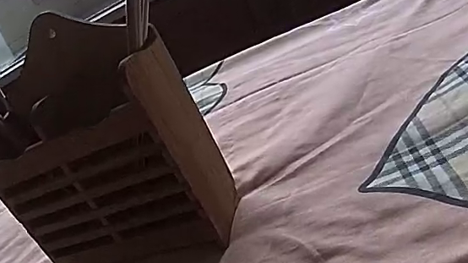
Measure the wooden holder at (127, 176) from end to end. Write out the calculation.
True size ≈ 18.3 cm
Endpoints: (29, 34), (149, 254)
Size in the image = sqrt((149 - 29)^2 + (254 - 34)^2) = 251 px
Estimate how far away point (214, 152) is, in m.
0.368
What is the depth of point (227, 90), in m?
0.563
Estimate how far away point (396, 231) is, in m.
0.271
